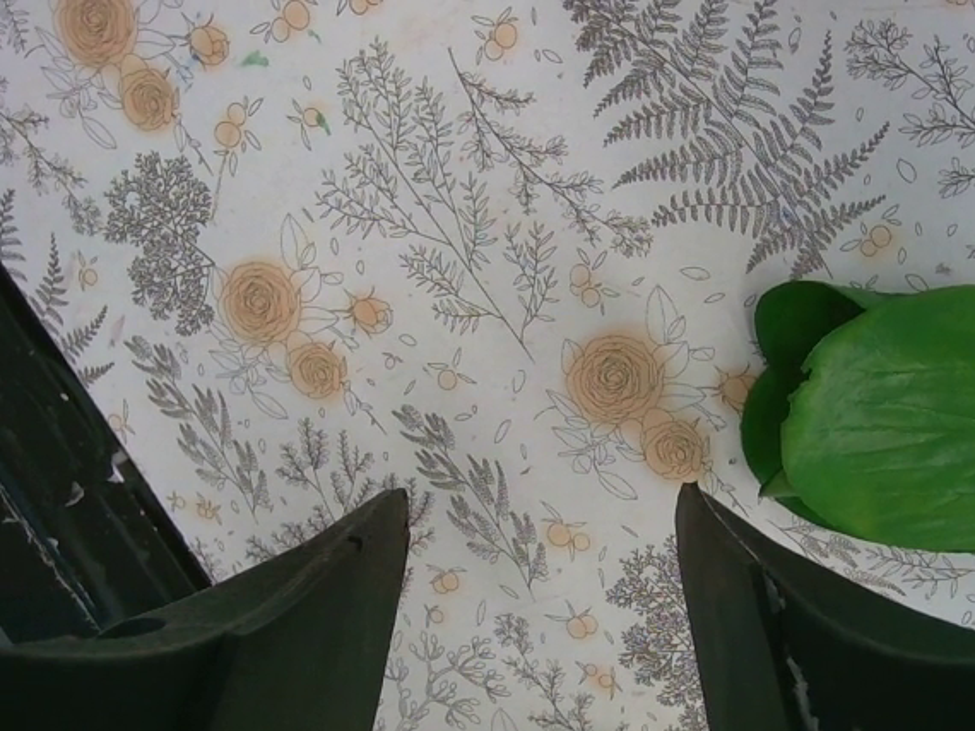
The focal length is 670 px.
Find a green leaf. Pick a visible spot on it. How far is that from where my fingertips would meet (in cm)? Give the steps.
Where the fingertips would meet: pixel (541, 505), depth ≈ 14.9 cm
Green leaf: pixel (941, 411), depth ≈ 22.0 cm
Ahead = object depth − fingertip depth = 22.0 − 14.9 = 7.1 cm
Right of the fingertips ≈ 13.1 cm
Down from the fingertips ≈ -2.1 cm
Total distance = √(ahead² + right² + down²) = √(7.1² + 13.1² + (-2.1)²) = 15.0 cm
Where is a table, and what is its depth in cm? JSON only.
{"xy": [544, 565], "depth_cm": 32.1}
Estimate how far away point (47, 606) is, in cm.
36.6
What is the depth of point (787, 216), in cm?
27.9
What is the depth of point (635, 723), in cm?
32.9
